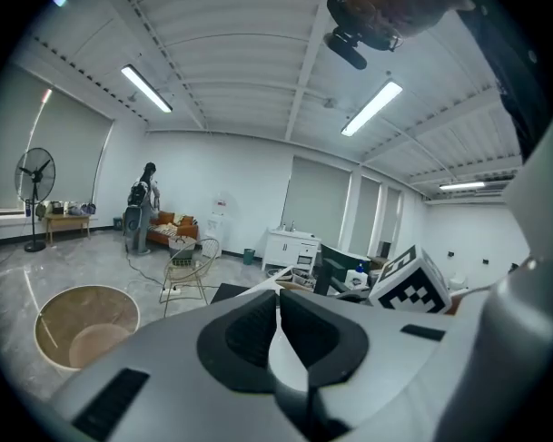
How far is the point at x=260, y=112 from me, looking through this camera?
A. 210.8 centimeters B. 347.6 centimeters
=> A
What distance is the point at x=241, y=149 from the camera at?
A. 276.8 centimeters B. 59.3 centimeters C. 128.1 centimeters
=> A
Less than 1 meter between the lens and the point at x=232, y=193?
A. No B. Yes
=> A
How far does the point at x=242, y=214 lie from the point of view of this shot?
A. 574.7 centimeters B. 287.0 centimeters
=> B
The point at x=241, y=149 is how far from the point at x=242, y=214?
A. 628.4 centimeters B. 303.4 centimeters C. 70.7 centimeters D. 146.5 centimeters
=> D
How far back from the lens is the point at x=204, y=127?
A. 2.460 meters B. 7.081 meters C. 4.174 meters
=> A
